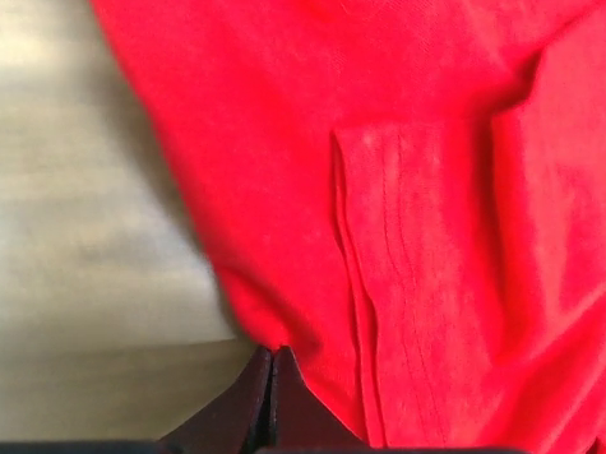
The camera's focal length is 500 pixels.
Prompt: Does the extended centerline of the gripper come within 0.03 m of the red cloth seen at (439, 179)? (Y/N)
Response: N

Prompt: Along the approach vector, what's the offset from the TCP to the red cloth?
Response: around 0.056 m

